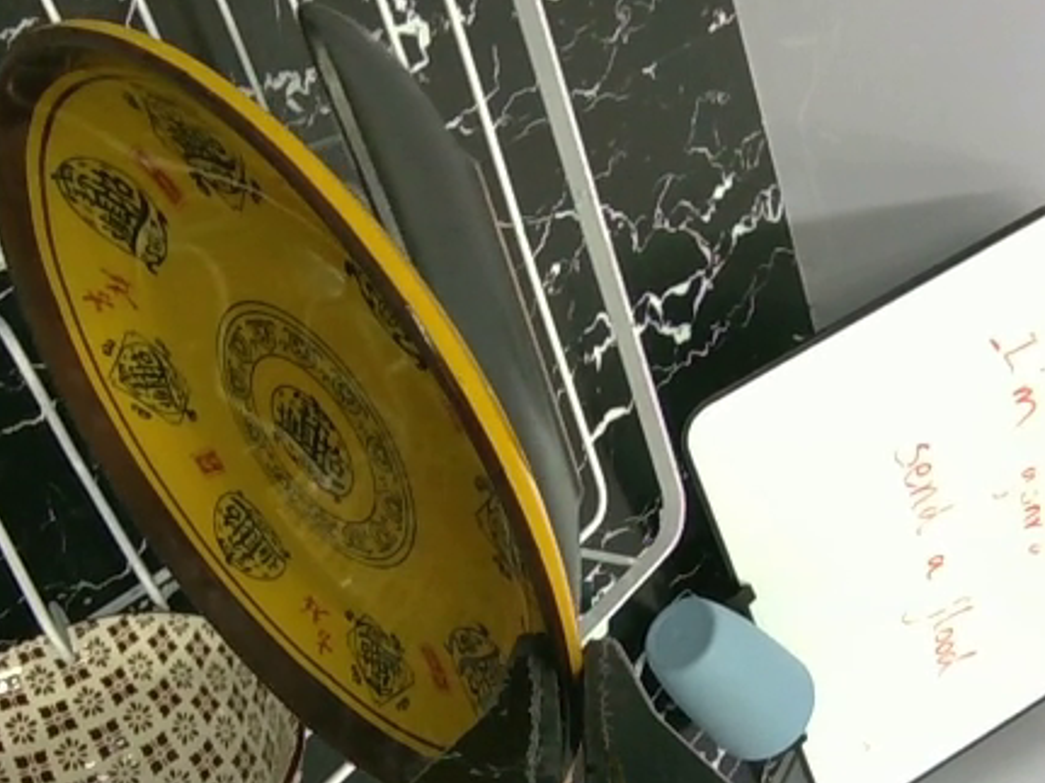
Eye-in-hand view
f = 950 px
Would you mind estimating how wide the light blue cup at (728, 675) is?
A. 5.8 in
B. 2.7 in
B
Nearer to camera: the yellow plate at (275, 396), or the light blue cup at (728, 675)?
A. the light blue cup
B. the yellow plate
B
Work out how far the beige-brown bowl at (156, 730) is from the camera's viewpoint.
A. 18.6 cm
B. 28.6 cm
B
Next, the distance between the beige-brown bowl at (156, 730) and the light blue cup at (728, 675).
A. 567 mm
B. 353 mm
B
